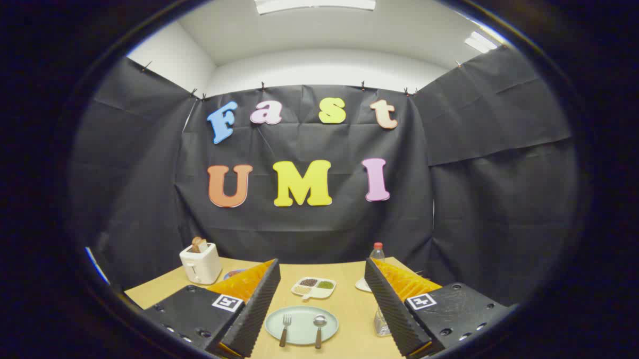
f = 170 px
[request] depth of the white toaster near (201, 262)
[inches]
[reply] 16.8 inches
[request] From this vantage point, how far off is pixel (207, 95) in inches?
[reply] 41.7 inches
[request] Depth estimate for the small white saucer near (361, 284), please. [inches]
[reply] 21.5 inches
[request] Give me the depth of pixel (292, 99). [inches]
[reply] 43.0 inches
